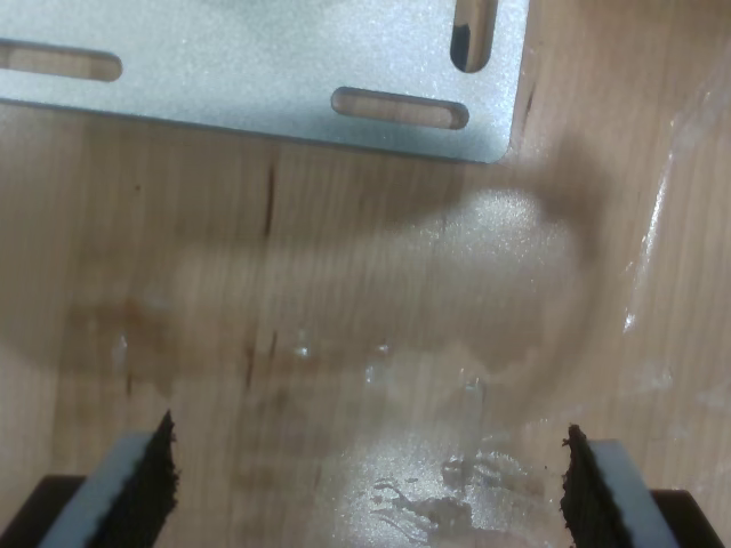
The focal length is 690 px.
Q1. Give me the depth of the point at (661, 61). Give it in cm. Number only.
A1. 16.3

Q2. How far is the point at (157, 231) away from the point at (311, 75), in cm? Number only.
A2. 4.9

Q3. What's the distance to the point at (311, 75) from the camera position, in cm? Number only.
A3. 15.5

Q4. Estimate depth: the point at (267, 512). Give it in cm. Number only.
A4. 16.9

